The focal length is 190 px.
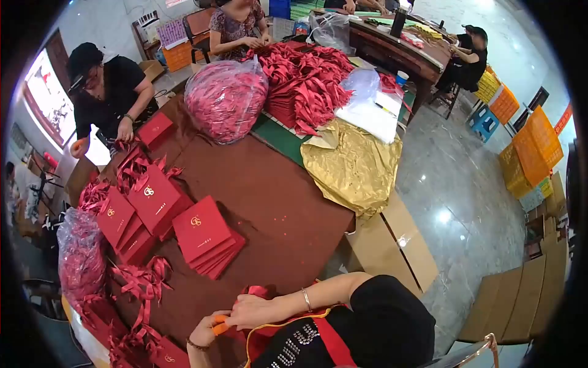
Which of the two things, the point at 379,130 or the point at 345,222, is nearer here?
the point at 345,222

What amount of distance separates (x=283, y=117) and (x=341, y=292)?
1.873 ft

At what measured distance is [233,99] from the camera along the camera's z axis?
1.794 feet

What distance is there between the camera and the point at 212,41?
0.901m

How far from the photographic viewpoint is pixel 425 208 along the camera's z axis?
45.61 inches

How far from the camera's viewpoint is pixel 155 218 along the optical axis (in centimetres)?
40.6

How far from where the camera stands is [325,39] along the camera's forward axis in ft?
3.196

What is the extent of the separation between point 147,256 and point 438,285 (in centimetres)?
160.6

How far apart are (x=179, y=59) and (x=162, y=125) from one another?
88.75 inches

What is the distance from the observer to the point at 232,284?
418 millimetres

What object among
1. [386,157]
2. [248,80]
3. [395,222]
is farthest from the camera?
[395,222]

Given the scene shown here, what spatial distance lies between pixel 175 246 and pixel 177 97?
77.9 cm

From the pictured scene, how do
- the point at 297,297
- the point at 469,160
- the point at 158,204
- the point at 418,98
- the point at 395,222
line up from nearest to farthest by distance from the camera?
the point at 297,297 → the point at 158,204 → the point at 395,222 → the point at 418,98 → the point at 469,160

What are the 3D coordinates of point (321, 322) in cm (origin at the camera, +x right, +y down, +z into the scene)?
(4.1, 20.3, 22.7)

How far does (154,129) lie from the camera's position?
23.32 inches

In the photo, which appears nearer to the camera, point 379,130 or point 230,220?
point 230,220

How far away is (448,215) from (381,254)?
93.9 centimetres

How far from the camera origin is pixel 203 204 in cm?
46.9

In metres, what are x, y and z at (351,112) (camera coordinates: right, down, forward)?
(0.232, -0.299, 0.695)

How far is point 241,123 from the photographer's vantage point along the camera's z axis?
0.590 metres

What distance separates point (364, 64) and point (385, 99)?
48.1 cm

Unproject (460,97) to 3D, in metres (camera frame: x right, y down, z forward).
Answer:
(2.839, -1.520, 1.973)
